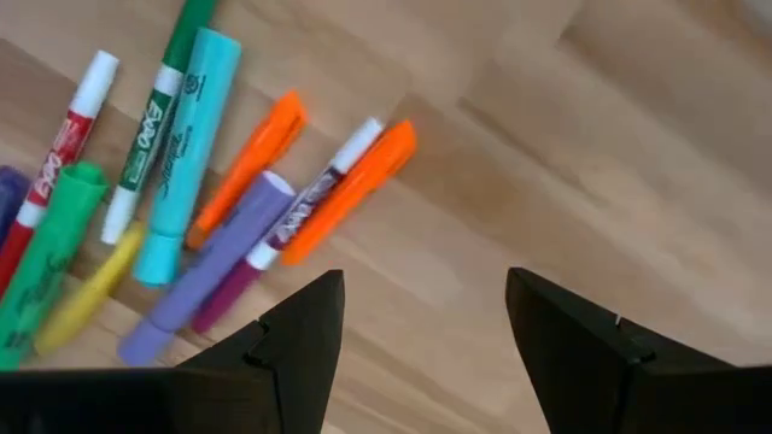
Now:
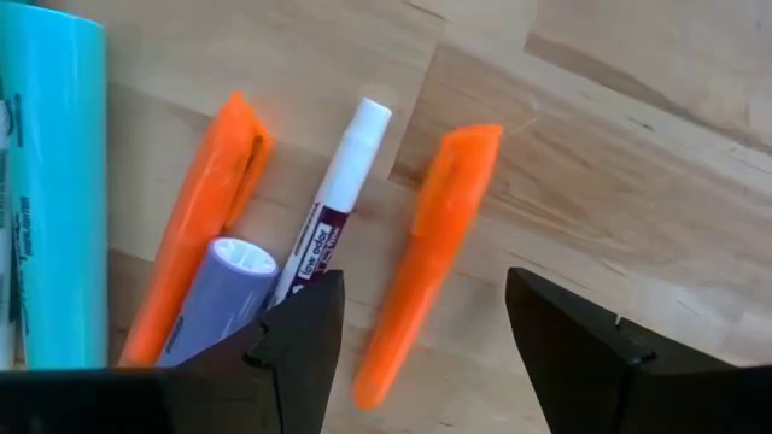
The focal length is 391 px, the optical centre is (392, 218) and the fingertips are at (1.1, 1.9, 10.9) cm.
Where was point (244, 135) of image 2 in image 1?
[291, 114]
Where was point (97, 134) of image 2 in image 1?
[224, 100]
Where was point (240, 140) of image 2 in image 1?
[288, 117]
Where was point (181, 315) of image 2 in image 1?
[236, 207]
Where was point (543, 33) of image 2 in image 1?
[469, 99]
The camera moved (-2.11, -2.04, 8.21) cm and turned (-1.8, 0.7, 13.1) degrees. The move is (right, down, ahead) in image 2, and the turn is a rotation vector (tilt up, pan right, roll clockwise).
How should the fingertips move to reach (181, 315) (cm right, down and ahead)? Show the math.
Match in image 1: (236, 207)
Lens distortion: small
With the camera's turn undone = (236, 207) rotated by (1.8, -0.7, -13.1) degrees = (231, 231)
Disparity in y = 231 − 315 = -84 px
Pixels from centre = 231 − 218 = 13 px
Depth = (focal length × move down − pixels from centre × move ahead) / disparity = (391 × (-2.04) − 13 × 8.21) / (-84) = (-797.64 − 106.73) / (-84) = -904.37 / (-84) = 10.8 cm
Right of the camera = (x − centre x) × depth / focal length = (181 − 392) × 10.8 / 391 = -5.8 cm
Down from the camera = (y − centre y) × depth / focal length = (315 − 218) × 10.8 / 391 = 2.7 cm
Offset = (right, down, depth) − fingertips = (-5.8, 2.7, 10.8) − (1.1, 1.9, 10.9) = (-6.9, 0.8, -0.1) cm
Would the fingertips close on that exact spot? no
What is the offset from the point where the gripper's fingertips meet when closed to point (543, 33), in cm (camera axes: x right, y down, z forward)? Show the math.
Match in image 1: (469, 99)
Lens distortion: small
With the camera's turn undone = (469, 99) rotated by (1.8, -0.7, -13.1) degrees = (434, 72)
Disparity in x = 434 − 543 = -109 px
Pixels from centre = 434 − 392 = 42 px
Depth = (focal length × move right − pixels from centre × move ahead) / disparity = (391 × (-2.11) − 42 × 8.21) / (-109) = (-825.01 − 344.82) / (-109) = -1169.83 / (-109) = 10.7 cm
Right of the camera = (x − centre x) × depth / focal length = (543 − 392) × 10.7 / 391 = 4.1 cm
Down from the camera = (y − centre y) × depth / focal length = (33 − 218) × 10.7 / 391 = -5.1 cm
Offset = (right, down, depth) − fingertips = (4.1, -5.1, 10.7) − (1.1, 1.9, 10.9) = (3.0, -7.0, -0.2) cm
Would the fingertips close on that exact spot? no
